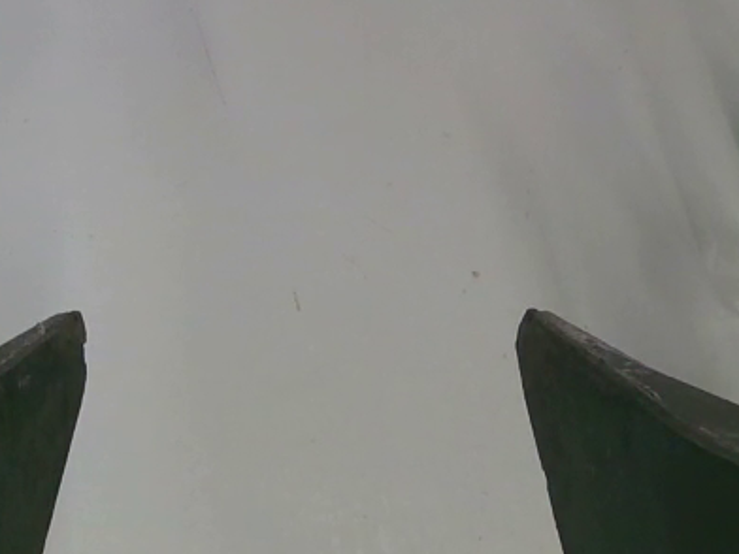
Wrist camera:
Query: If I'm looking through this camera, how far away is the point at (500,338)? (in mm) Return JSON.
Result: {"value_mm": 397}
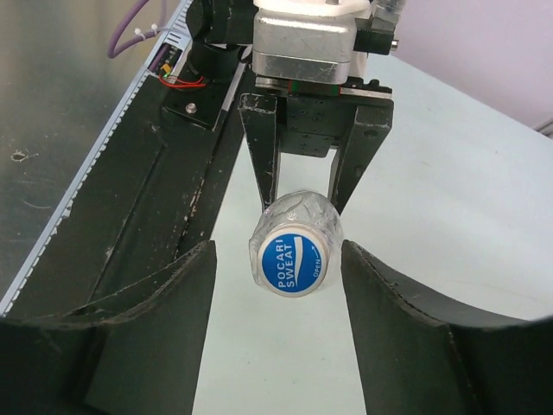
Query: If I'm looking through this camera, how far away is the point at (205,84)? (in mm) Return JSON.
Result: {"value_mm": 480}
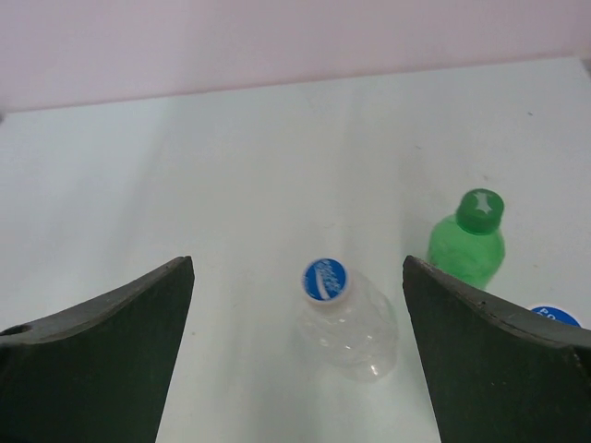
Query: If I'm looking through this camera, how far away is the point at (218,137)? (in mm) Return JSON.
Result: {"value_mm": 613}
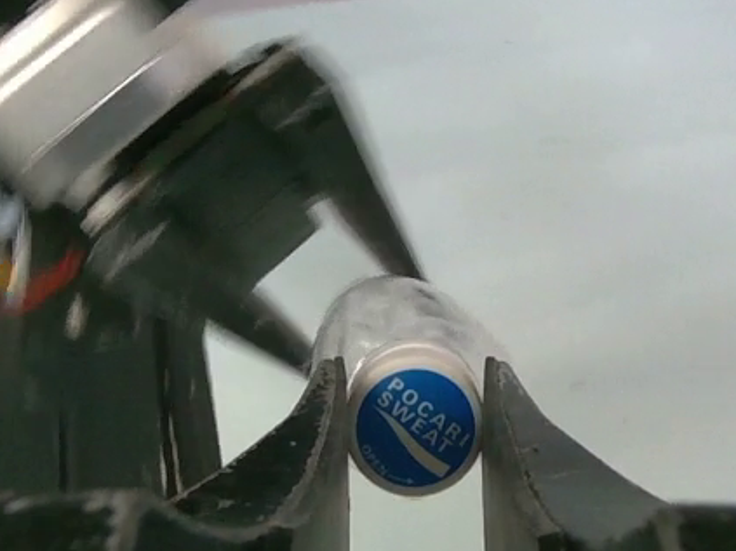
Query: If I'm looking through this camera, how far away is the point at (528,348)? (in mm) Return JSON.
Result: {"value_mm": 464}
